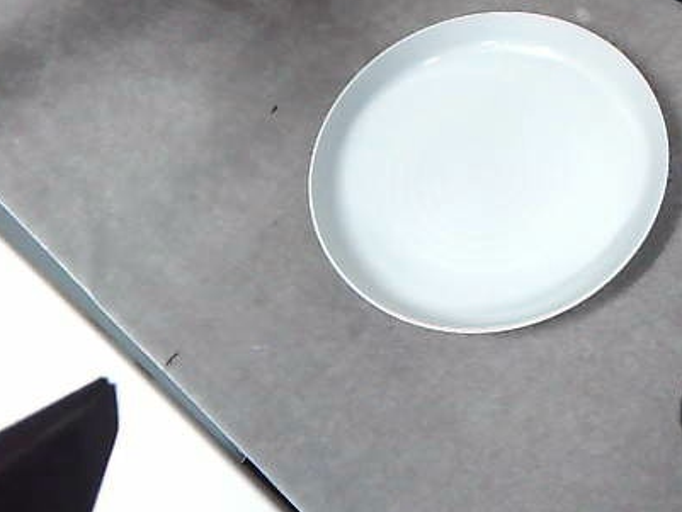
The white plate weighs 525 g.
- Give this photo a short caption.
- Empty white plate on a grey surface
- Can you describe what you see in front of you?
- An empty white plate with a raised rim sits on a mottled grey surface. The surface's edge runs diagonally across the lower left, with a bright white area beyond it. A dark, pointed part of what looks like my gripper pokes in at the bottom left corner.
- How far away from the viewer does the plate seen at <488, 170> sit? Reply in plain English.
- Looking through the camera, the plate seen at <488, 170> is about 400 mm away.
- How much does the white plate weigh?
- 525 g
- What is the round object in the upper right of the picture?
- A white plate
